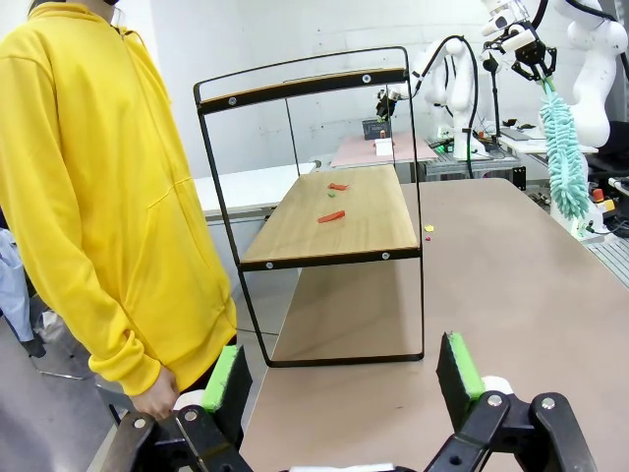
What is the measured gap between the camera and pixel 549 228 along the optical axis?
0.685 m

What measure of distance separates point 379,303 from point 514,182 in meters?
1.751

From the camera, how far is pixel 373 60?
3037 mm

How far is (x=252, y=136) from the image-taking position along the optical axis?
3.128m

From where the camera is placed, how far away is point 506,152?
75.99 inches

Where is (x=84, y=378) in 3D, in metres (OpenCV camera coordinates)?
(-1.452, 0.757, 1.732)

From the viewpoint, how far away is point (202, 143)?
7.035 feet

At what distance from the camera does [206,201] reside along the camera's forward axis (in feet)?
4.483

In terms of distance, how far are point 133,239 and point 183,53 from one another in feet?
6.450

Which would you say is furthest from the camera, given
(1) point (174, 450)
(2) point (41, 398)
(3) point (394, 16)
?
(3) point (394, 16)

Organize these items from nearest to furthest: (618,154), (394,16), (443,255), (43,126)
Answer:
(43,126)
(443,255)
(618,154)
(394,16)

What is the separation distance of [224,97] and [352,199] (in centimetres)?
26.2

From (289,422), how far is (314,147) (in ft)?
10.994

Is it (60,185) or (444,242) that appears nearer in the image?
(60,185)

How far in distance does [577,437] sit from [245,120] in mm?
3220

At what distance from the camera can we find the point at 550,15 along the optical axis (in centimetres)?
249.8

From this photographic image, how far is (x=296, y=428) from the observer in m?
0.361

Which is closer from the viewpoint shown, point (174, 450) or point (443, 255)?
point (174, 450)

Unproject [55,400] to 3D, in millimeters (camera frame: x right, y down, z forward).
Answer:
(-1584, 871, 1553)

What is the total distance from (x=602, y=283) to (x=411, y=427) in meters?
0.432

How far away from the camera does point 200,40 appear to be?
81.51 inches

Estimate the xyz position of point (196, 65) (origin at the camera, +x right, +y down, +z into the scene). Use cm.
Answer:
(-83.8, -125.1, 202.8)
